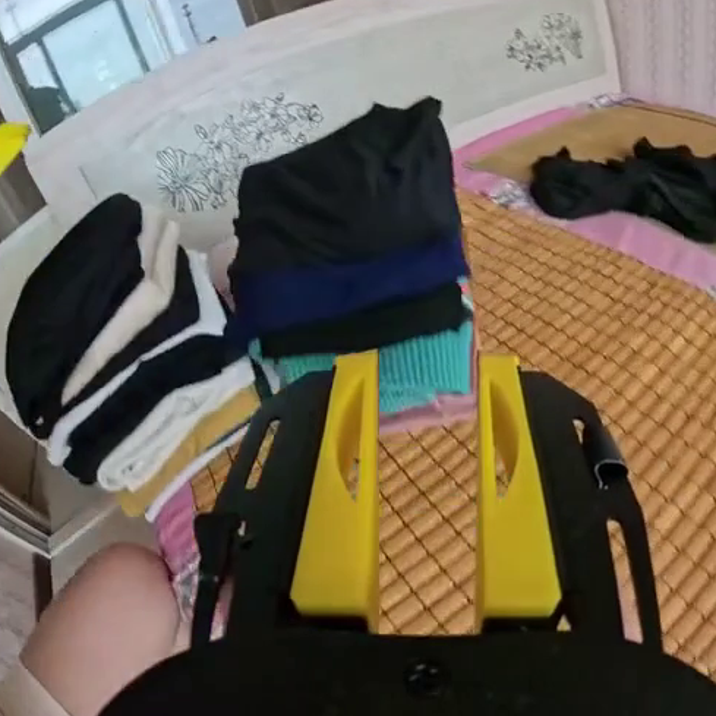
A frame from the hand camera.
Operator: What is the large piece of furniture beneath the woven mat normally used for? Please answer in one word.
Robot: Sleeping
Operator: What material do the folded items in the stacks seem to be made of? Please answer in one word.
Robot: Fabric
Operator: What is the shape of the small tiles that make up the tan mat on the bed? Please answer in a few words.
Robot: Small rectangles
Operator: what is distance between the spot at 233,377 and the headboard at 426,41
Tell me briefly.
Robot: About 92.6 centimeters apart.
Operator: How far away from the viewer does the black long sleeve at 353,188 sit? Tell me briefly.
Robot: About 44.3 centimeters.
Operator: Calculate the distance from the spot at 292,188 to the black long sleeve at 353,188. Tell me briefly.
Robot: roughly 8.3 centimeters
